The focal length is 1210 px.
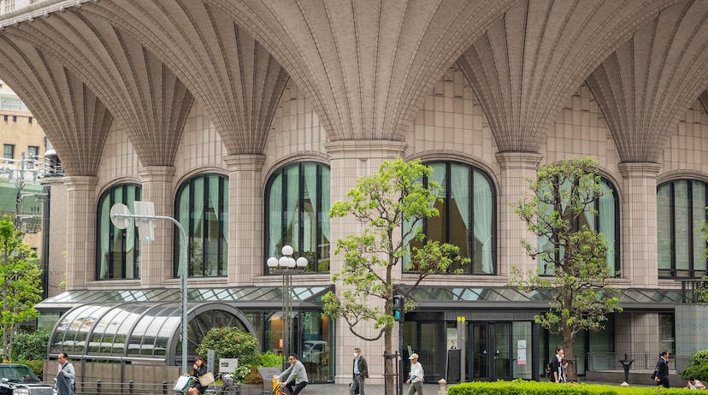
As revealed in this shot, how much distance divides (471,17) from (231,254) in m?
15.2

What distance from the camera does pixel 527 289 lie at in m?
46.6

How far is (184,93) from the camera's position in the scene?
179ft

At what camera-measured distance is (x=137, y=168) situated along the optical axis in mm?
58510

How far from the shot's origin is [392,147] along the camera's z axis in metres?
45.6

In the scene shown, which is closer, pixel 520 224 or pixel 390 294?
pixel 390 294

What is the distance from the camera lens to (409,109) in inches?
1790

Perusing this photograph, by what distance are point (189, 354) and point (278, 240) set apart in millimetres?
10054

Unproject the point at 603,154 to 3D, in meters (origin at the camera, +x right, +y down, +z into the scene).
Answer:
(11.04, -1.91, 53.49)

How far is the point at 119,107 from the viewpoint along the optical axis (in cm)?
5483

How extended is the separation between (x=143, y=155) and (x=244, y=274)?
8511 mm

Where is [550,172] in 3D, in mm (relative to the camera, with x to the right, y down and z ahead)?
(6629, -852, 40847)

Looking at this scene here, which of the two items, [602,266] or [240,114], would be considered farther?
[240,114]

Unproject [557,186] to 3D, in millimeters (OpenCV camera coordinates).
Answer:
(6897, -362, 41062)

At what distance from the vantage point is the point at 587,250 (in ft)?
133

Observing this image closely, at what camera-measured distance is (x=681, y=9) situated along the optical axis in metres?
48.9

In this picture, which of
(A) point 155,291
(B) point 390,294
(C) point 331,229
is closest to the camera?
(B) point 390,294

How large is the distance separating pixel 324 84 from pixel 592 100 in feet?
48.2

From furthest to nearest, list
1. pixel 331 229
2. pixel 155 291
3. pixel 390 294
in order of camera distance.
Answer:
pixel 155 291, pixel 331 229, pixel 390 294

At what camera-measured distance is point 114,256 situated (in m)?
60.2

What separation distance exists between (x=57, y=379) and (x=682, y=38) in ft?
99.6

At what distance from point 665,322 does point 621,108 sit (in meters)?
9.67

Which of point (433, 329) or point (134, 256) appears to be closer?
point (433, 329)
